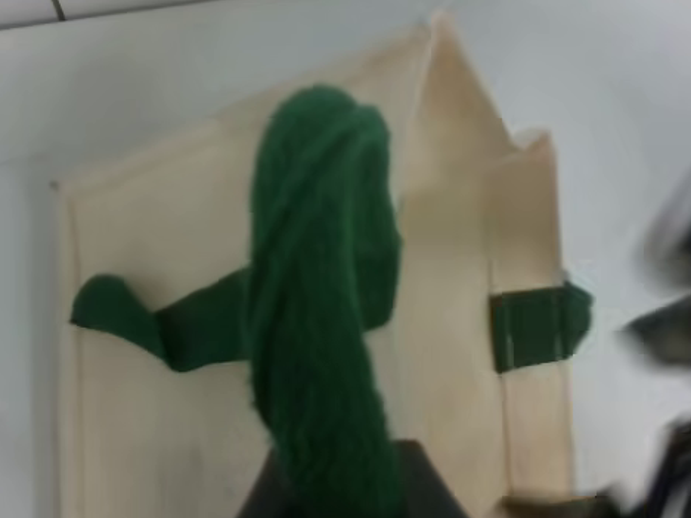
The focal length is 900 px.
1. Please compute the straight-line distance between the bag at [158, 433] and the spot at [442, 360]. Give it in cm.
15.4 cm.
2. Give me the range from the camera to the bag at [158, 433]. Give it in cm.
46.6 cm.
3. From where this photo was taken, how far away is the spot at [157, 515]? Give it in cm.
45.5 cm.
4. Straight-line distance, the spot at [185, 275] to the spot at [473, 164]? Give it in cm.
17.4 cm.
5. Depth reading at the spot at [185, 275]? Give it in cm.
47.9 cm.
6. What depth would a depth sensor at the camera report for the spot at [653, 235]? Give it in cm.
51.9 cm.
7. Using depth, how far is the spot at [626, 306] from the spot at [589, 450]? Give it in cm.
8.3 cm.
